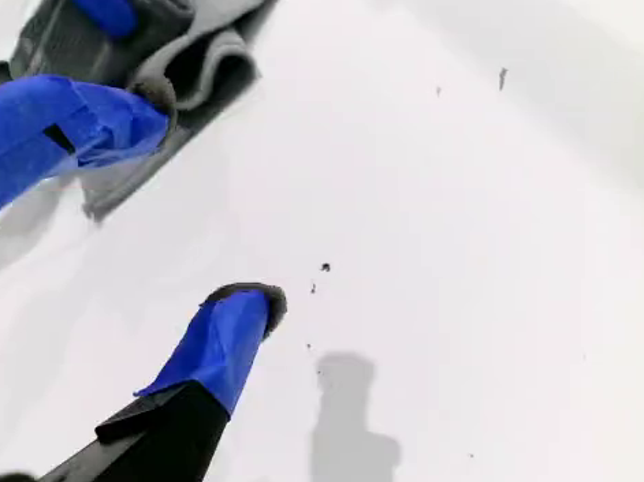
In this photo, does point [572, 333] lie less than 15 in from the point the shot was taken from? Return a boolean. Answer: True
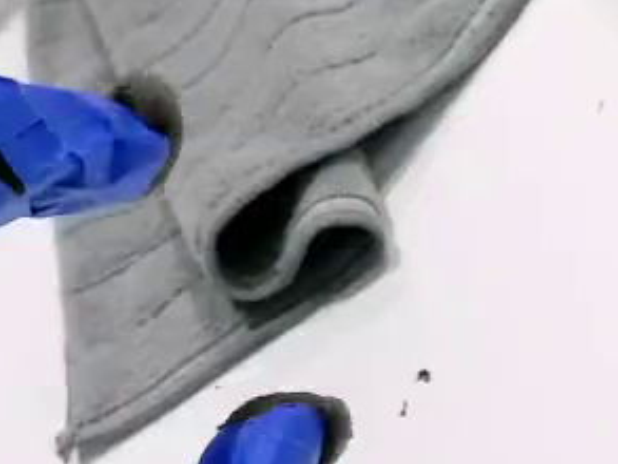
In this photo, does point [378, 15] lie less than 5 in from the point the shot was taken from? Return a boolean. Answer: False
